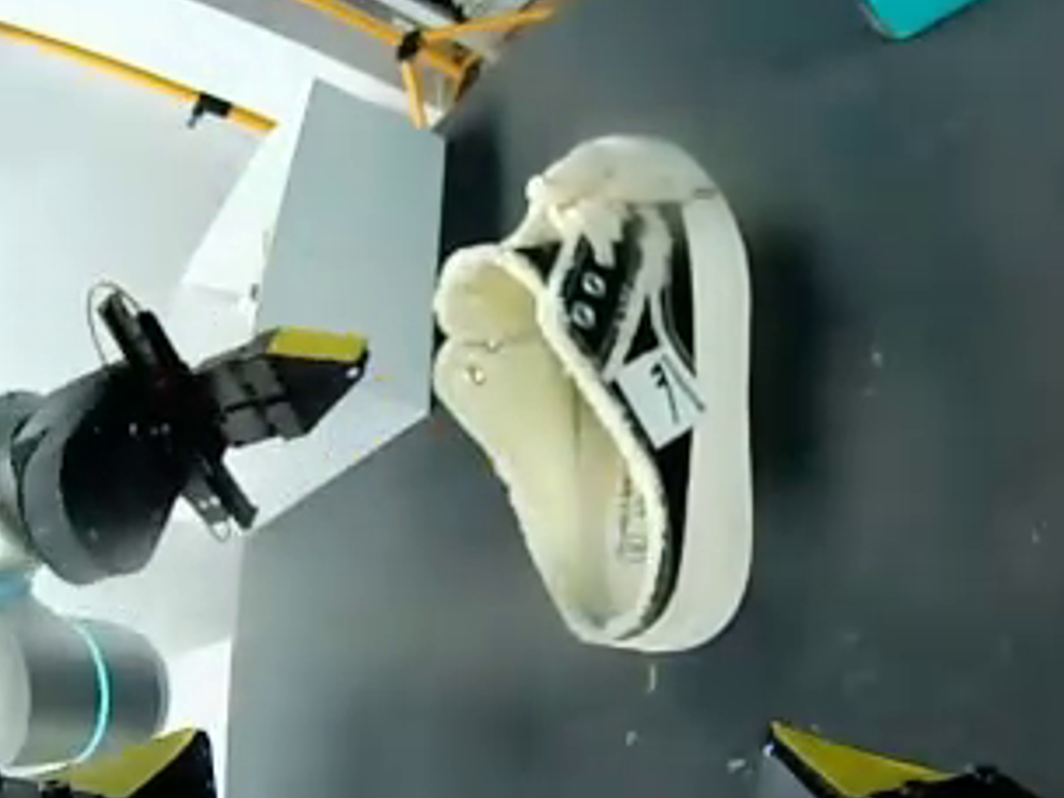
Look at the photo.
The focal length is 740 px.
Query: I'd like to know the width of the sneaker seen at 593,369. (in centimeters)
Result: 13.1
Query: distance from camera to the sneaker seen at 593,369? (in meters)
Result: 0.267
